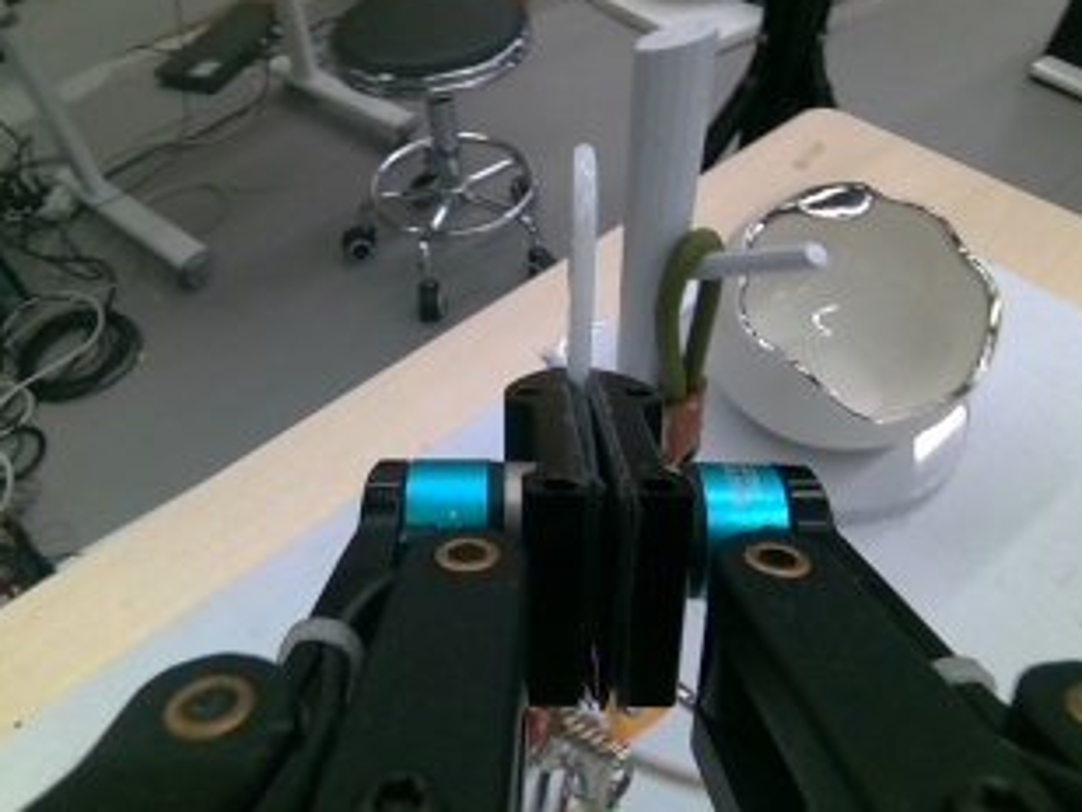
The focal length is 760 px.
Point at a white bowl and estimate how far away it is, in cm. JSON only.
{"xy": [852, 348], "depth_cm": 41.5}
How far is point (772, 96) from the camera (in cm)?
134.3
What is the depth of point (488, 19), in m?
1.178
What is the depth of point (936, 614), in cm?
35.1
